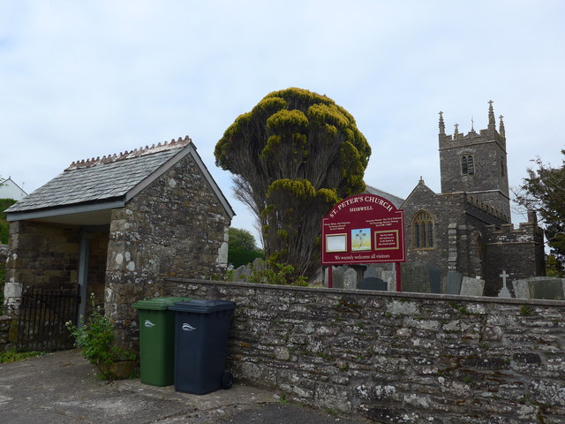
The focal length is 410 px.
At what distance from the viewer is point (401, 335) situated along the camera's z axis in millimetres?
4914

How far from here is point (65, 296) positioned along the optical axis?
884 cm

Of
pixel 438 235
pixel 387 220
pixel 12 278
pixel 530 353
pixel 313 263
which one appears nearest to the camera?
pixel 530 353

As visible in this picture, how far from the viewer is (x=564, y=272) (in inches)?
909

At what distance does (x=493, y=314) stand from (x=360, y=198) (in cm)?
275

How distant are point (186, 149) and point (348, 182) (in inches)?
458

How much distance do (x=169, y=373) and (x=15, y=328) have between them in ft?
13.7

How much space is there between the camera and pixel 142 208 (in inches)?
278

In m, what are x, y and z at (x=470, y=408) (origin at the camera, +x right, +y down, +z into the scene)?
(1.99, 2.09, 4.39)

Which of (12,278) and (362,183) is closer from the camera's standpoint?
(12,278)

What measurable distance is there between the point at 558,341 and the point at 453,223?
2563 centimetres

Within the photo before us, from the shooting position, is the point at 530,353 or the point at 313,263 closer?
the point at 530,353

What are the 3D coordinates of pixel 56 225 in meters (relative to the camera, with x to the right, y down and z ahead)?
(-4.93, 0.30, 9.02)

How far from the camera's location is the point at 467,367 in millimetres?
4492

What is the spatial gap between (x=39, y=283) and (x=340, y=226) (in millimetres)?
6349

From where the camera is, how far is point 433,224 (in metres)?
29.3

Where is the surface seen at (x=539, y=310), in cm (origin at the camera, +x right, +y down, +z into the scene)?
(266, 102, 427)

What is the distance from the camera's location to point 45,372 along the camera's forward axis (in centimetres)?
683

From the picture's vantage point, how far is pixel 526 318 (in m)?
4.32

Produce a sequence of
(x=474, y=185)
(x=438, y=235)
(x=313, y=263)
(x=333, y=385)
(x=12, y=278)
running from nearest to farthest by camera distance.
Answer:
1. (x=333, y=385)
2. (x=12, y=278)
3. (x=313, y=263)
4. (x=438, y=235)
5. (x=474, y=185)

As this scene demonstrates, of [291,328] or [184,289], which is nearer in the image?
[291,328]

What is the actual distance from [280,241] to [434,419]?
519 inches

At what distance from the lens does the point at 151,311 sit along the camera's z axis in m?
6.05
